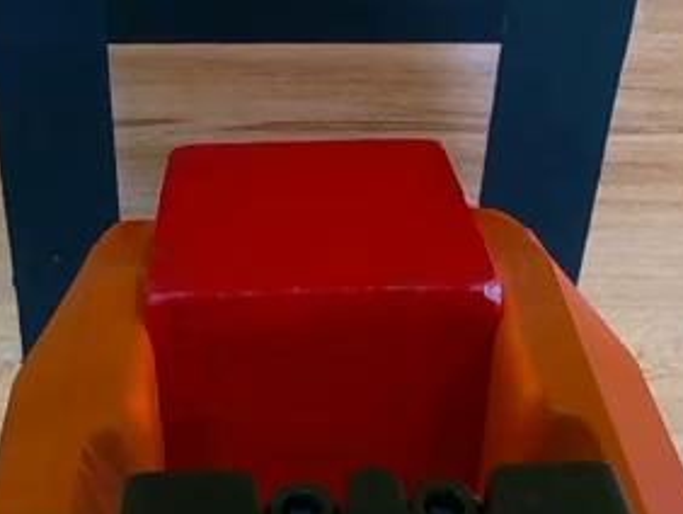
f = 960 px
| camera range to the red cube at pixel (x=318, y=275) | 11.4 cm. |
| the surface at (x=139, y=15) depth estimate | 14.5 cm. |
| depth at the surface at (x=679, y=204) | 17.0 cm. |
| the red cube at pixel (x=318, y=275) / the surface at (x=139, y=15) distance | 5.8 cm. |
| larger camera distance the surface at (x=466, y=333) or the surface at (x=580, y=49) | The surface at (x=580, y=49). |
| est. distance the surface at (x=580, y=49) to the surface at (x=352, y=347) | 6.9 cm. |
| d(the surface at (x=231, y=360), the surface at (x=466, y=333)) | 2.8 cm. |
